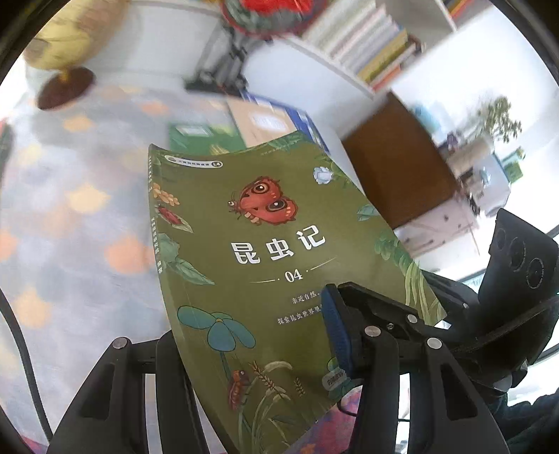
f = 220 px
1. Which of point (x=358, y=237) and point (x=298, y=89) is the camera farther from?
point (x=298, y=89)
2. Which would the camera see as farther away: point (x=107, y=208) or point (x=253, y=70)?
point (x=253, y=70)
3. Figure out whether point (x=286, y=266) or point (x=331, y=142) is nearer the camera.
point (x=286, y=266)
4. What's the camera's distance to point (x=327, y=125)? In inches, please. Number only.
24.7
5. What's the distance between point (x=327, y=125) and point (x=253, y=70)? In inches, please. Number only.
12.2
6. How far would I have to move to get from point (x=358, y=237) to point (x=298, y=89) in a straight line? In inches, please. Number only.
19.5
